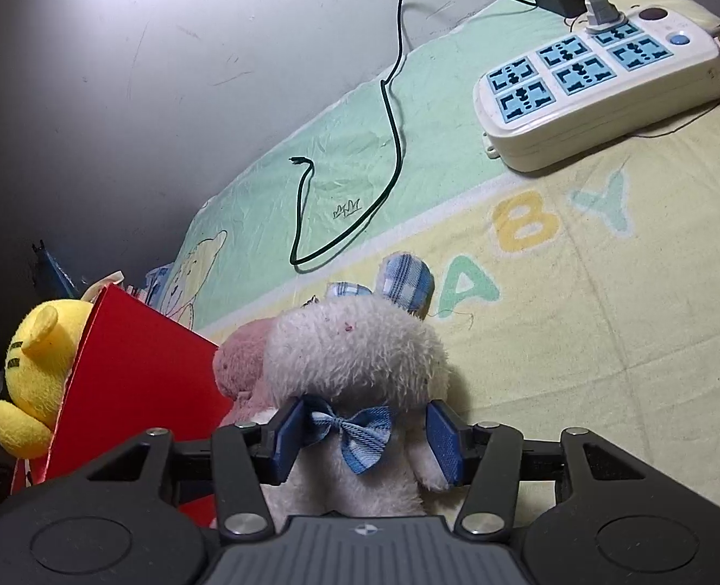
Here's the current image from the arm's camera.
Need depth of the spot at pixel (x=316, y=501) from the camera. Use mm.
118 mm
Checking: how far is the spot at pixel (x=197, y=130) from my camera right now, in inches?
22.3 in
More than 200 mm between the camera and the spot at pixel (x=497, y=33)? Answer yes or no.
yes
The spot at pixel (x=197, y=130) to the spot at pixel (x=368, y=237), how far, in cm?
43.3 cm
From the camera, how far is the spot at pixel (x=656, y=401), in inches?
4.7 in
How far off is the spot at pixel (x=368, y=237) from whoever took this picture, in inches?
11.7 in
